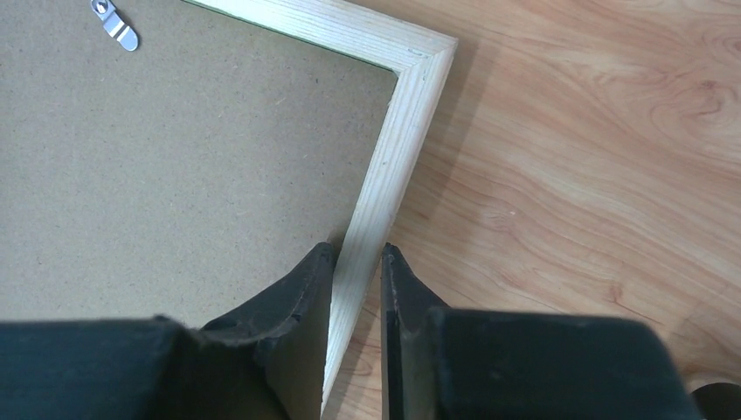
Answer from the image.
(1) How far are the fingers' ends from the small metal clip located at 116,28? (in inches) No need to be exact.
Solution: 5 inches
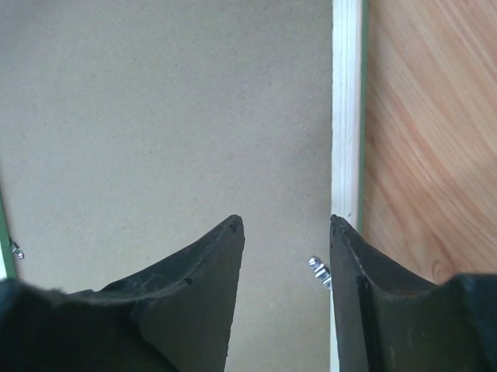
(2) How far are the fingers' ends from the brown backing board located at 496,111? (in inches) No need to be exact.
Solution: 5 inches
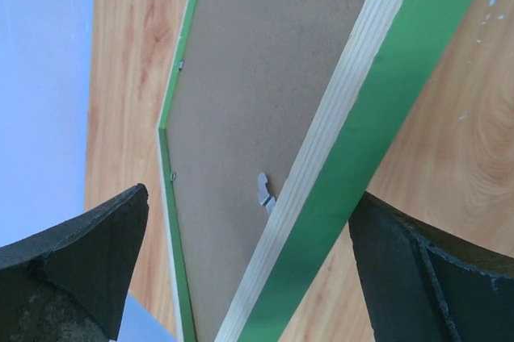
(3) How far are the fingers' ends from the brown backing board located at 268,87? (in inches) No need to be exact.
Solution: 2 inches
